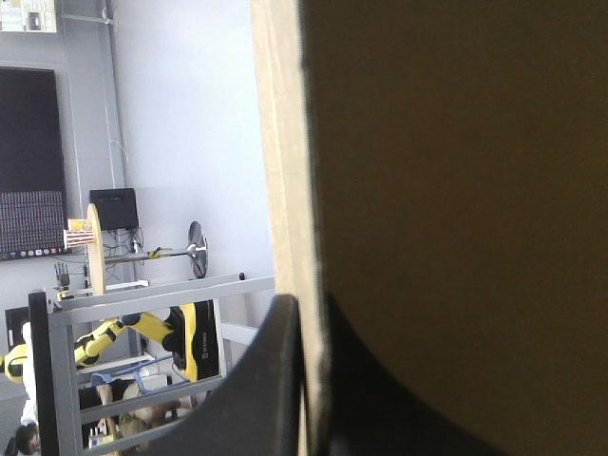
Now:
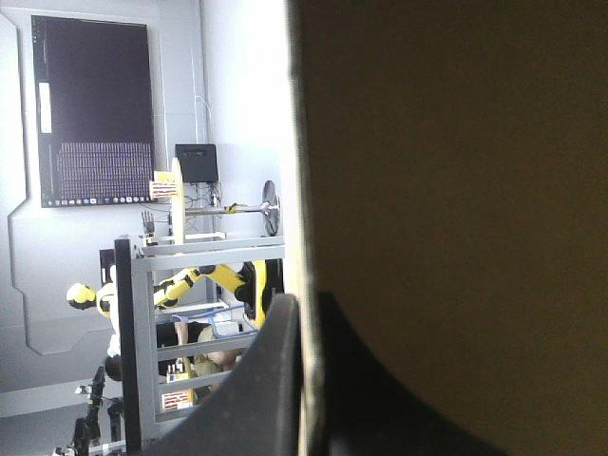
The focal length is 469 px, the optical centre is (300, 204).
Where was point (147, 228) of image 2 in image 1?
[62, 281]
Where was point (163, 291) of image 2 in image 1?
[83, 347]
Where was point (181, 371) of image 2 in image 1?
[105, 434]
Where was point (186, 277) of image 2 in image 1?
[108, 331]
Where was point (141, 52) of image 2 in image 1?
[48, 97]
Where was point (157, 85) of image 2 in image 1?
[67, 130]
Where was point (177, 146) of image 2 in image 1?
[92, 192]
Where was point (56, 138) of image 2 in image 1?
out of view
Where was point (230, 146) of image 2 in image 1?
[150, 190]
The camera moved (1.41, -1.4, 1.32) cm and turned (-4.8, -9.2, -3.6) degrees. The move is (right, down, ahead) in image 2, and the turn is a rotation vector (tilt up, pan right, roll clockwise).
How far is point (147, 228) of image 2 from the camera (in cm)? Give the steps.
In image 1: (62, 281)
Lens distortion: small
With the camera's turn undone = (62, 281) rotated by (4.8, 9.2, 3.6) degrees = (149, 226)
Disparity in x = 149 - 147 = 2 px, too small to triangulate
Depth: about 363.5 cm
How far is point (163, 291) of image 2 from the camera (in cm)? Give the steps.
In image 1: (83, 347)
Lens distortion: small
With the camera's turn undone = (83, 347) rotated by (4.8, 9.2, 3.6) degrees = (166, 288)
Disparity in x = 166 - 163 = 3 px, too small to triangulate
Depth: about 359.5 cm
